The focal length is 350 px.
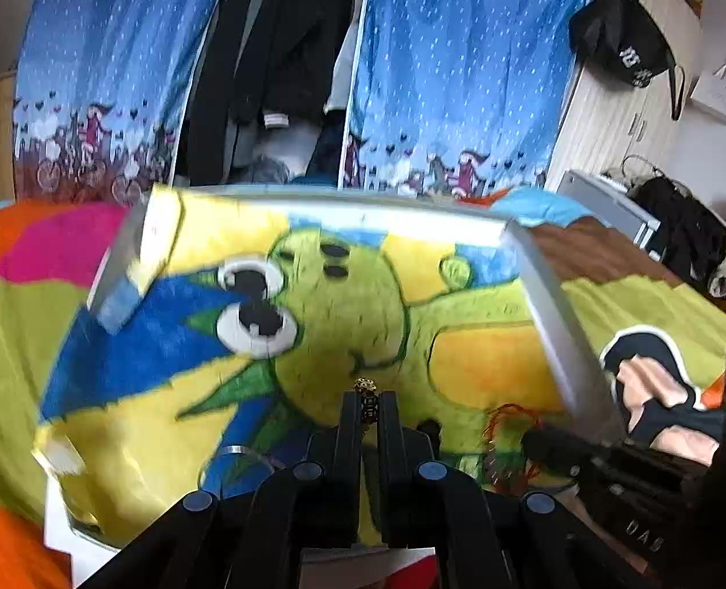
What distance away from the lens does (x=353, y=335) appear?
0.239 m

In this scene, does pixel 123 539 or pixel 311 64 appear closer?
pixel 123 539

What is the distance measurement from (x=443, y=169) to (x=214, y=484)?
96.3 cm

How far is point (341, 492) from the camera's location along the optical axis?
0.069 m

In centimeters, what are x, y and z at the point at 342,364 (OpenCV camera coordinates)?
(-1.4, 4.5, 22.4)

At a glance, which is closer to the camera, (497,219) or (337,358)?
(337,358)

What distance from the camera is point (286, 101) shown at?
2.766 ft

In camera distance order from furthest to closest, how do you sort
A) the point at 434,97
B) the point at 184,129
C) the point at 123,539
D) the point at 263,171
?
the point at 263,171 → the point at 434,97 → the point at 184,129 → the point at 123,539

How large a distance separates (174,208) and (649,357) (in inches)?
21.27

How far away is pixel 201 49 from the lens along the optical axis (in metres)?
0.640

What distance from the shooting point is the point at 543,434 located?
0.544 feet

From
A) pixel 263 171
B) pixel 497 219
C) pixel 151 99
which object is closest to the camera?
pixel 497 219

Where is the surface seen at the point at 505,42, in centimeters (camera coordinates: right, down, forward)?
(39.2, -70.6, 73.7)

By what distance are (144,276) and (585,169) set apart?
1.342 metres

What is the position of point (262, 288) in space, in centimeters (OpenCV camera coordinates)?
(-7.2, -0.5, 24.6)

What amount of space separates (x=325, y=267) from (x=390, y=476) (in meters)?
0.212

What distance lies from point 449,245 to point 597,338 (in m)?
0.200

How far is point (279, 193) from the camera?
0.276m

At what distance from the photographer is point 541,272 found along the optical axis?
29.8 centimetres

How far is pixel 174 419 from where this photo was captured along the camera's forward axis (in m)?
0.174

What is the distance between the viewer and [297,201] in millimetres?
283

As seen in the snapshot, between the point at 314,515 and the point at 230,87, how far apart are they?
93.4 cm

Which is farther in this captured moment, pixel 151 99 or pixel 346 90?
pixel 346 90
